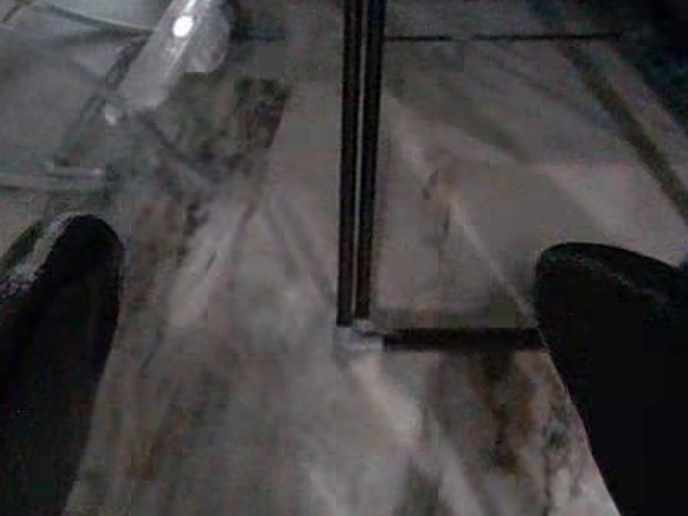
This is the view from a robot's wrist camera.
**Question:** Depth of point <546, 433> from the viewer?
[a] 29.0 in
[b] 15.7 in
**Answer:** a

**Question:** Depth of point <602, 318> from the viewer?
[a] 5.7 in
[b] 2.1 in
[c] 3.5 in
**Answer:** c

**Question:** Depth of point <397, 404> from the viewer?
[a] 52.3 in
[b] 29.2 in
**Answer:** b

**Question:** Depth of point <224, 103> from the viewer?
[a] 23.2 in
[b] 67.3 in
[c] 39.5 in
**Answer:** c

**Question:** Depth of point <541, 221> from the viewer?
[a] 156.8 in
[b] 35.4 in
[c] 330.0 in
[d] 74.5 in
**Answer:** b

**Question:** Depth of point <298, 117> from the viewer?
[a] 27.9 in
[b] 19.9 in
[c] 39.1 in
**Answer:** c

